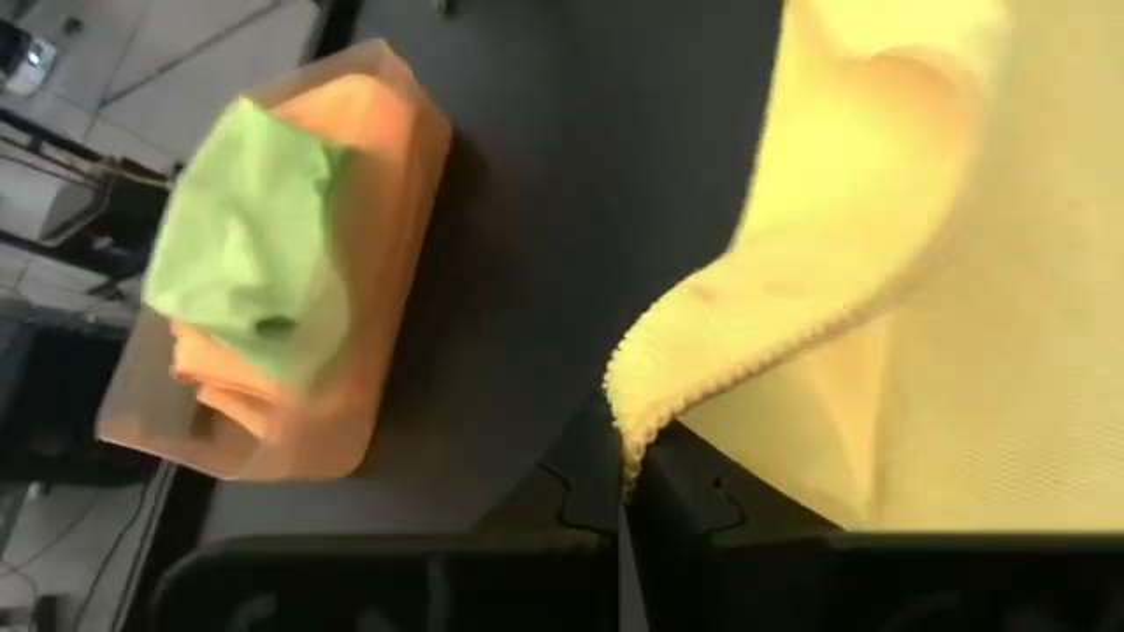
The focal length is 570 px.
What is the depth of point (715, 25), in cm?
28.6
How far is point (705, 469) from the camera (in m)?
0.07
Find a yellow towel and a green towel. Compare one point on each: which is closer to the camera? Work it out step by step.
Yellow towel: at (884, 353), depth ≈ 17.3 cm
Green towel: at (243, 269), depth ≈ 31.6 cm
Compare the depths: 17.3 < 31.6
Closer: yellow towel
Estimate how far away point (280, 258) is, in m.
0.31
